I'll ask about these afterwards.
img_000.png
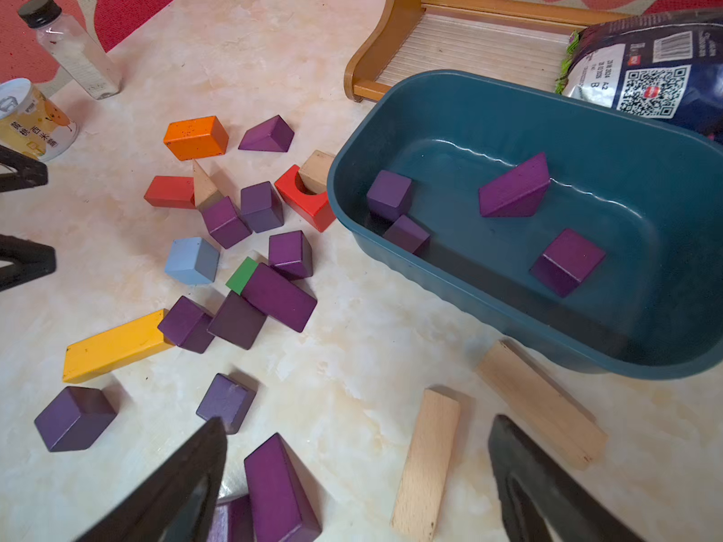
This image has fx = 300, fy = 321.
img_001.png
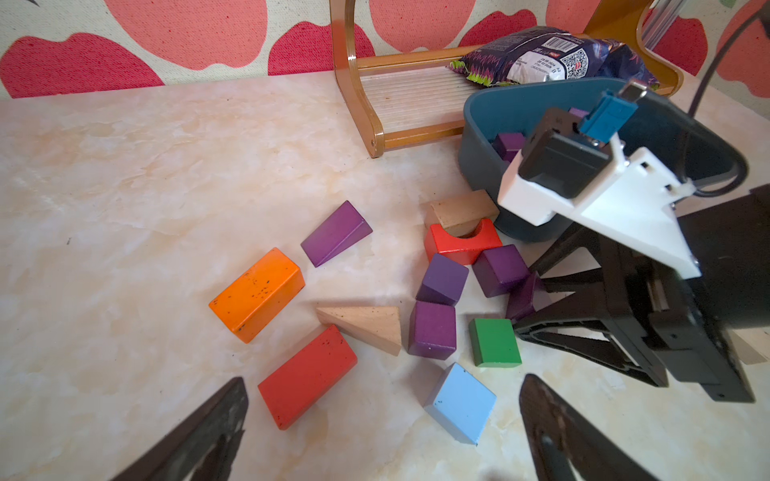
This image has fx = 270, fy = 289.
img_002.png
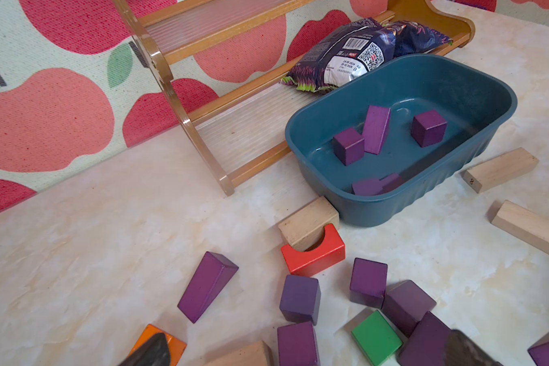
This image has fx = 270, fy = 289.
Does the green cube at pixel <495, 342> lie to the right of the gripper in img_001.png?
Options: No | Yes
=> Yes
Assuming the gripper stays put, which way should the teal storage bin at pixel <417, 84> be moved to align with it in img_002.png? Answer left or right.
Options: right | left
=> left
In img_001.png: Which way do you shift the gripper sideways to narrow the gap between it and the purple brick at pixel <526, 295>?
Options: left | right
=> right
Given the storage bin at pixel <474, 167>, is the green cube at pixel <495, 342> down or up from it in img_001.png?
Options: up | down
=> down
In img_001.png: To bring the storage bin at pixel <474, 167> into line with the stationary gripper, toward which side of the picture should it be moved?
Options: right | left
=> left
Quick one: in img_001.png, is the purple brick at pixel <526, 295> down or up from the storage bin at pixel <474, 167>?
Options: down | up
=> down
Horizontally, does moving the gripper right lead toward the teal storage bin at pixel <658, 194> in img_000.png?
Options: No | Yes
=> Yes
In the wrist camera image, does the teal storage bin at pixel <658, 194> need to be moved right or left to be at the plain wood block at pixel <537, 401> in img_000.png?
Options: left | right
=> left
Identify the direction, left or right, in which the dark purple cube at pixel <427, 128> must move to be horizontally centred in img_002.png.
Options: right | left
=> left
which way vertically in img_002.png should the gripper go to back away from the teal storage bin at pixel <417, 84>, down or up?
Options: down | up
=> down
